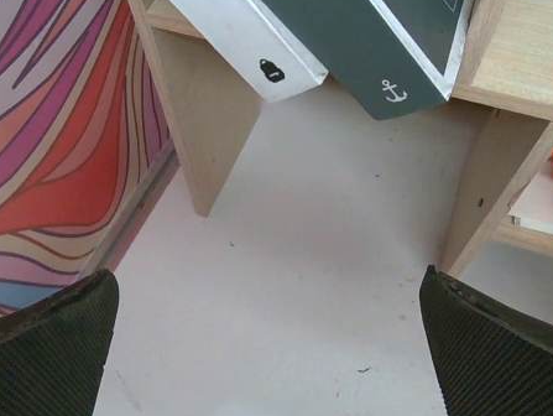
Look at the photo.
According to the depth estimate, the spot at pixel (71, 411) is 11.3 cm from the camera.
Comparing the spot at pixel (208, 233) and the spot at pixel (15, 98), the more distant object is the spot at pixel (208, 233).
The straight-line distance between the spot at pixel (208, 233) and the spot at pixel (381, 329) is 19.6 cm.
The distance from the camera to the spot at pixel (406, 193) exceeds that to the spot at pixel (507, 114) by 14.6 cm.
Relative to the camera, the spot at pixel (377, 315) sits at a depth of 45.0 cm.
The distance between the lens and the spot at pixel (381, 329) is 44.2 cm.
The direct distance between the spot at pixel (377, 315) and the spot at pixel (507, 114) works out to 20.5 cm.
